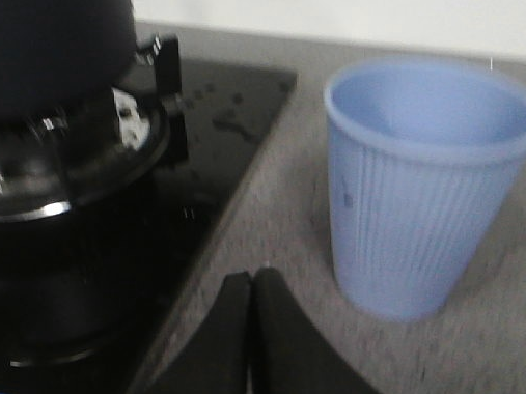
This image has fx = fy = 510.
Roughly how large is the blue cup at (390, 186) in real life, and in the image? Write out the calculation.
True size: about 11.7 cm
Endpoints: (337, 280), (461, 64)
Apparent size = sqrt((461 - 337)^2 + (280 - 64)^2) = 249 px
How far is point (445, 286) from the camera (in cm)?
23.2
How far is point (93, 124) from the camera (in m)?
0.33
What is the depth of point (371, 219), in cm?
20.5
